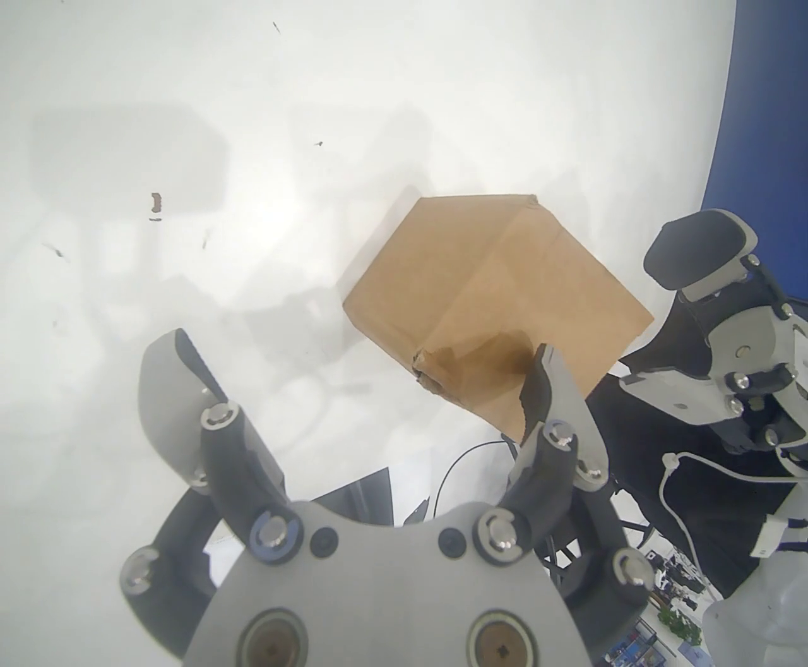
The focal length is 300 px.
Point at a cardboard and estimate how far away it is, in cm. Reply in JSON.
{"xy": [475, 281], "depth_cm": 10.9}
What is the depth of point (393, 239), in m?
0.17
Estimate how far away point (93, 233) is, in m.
0.12
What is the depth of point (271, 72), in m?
0.12
